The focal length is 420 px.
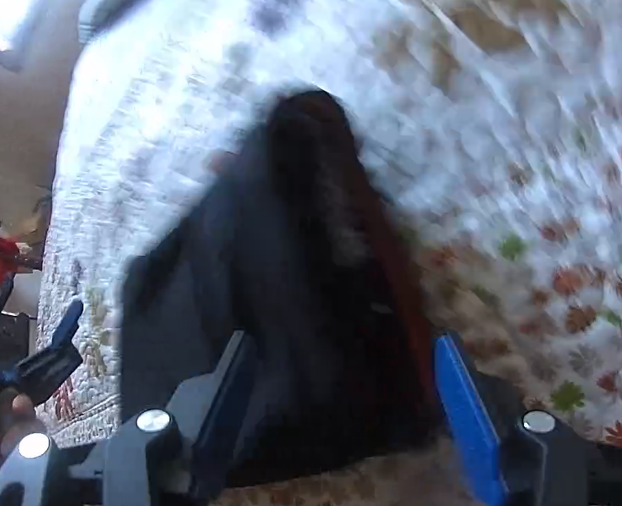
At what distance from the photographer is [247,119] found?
0.31 metres

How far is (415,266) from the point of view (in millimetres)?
183

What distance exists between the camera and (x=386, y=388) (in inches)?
6.15

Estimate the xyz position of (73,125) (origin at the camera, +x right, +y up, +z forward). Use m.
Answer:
(-0.805, 0.413, 1.205)

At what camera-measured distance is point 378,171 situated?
204mm

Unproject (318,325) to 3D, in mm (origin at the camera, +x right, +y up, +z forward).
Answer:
(3, -27, 160)

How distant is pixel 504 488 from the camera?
0.06m

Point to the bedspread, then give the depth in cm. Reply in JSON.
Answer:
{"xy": [618, 98], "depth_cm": 12.1}

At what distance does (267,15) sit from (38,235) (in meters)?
2.66

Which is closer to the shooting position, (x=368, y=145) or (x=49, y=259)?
(x=368, y=145)

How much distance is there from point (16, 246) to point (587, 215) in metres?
2.75

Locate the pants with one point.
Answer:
(316,270)

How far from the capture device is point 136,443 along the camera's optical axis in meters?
0.07

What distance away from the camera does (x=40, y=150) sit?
2443 millimetres

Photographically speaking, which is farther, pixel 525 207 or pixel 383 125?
pixel 383 125

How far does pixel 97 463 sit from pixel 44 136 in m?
3.01

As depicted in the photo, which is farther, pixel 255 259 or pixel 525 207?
pixel 255 259

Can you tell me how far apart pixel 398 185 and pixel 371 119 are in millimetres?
43

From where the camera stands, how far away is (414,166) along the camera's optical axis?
7.43 inches
